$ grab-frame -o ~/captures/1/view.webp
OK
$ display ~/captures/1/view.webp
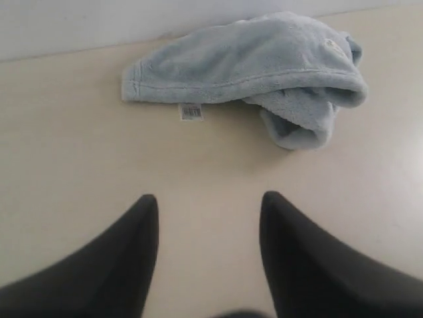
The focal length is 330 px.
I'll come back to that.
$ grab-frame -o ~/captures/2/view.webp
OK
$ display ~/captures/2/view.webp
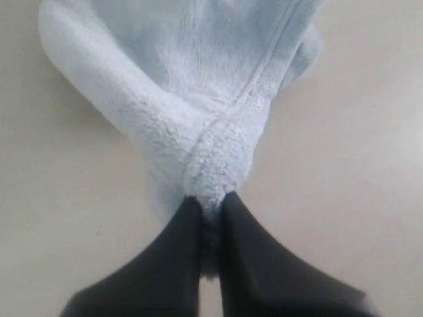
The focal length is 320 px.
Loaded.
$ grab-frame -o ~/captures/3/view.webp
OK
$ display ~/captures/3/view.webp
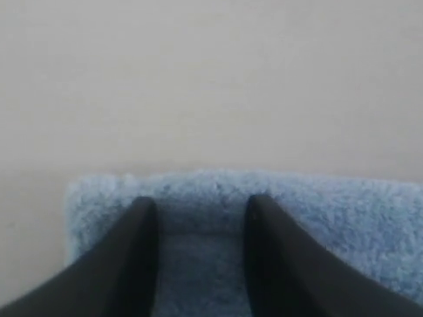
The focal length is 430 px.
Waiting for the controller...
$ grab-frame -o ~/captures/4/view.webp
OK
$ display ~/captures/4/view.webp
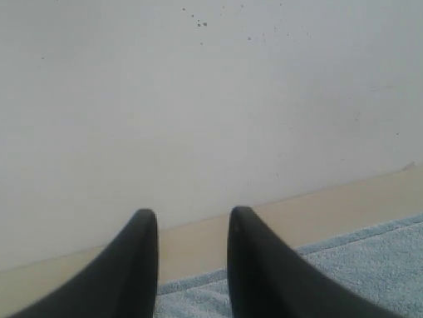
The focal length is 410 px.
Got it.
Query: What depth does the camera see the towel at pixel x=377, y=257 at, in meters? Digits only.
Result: 0.496
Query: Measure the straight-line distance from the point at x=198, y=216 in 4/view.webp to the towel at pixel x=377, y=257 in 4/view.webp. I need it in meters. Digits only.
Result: 0.305
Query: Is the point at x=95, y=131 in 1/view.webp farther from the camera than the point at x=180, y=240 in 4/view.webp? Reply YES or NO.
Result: NO.
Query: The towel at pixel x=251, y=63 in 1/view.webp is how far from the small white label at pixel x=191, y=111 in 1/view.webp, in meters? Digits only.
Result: 0.090
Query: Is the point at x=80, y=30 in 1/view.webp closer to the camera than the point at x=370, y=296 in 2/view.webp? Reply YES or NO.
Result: NO.
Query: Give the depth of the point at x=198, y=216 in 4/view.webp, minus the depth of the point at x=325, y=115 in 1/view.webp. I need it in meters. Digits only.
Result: 0.349
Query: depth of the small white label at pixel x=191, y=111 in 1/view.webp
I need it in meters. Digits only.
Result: 0.394
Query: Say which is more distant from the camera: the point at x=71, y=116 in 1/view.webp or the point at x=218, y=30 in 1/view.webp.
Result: point at x=218, y=30 in 1/view.webp
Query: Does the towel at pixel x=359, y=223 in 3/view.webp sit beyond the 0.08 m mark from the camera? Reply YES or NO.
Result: YES.
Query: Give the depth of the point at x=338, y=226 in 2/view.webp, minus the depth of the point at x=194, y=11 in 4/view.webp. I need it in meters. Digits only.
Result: -0.286
